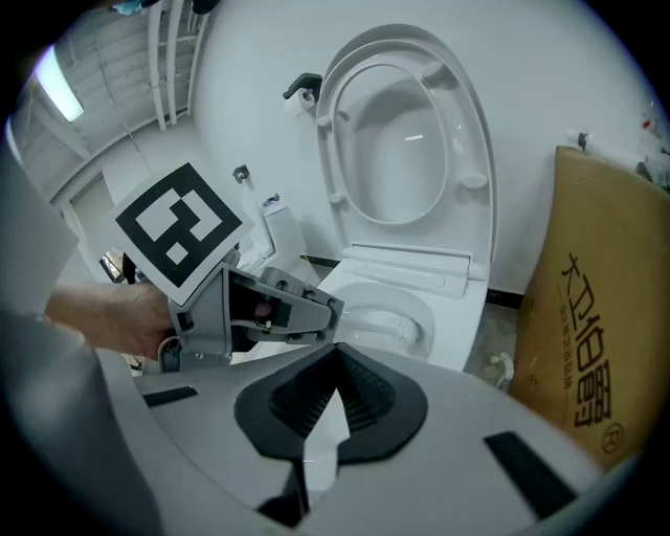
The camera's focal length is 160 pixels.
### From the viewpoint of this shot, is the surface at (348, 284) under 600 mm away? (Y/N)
Y.

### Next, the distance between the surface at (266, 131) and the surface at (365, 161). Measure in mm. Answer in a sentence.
Taking depth into account, the surface at (266, 131) and the surface at (365, 161) are 956 mm apart.

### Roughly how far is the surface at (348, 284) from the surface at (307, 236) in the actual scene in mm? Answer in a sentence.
The vector from the surface at (348, 284) to the surface at (307, 236) has a length of 954 mm.

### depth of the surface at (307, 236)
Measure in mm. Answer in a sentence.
In camera coordinates, the surface at (307, 236) has a depth of 1268 mm.

